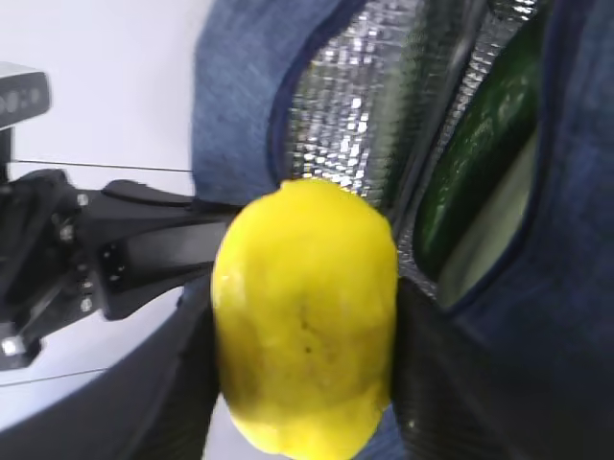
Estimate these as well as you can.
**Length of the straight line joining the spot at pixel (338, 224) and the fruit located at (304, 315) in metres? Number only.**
0.020

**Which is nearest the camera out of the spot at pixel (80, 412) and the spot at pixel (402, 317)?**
spot at pixel (80, 412)

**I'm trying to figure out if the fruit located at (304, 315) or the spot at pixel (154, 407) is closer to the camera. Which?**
spot at pixel (154, 407)

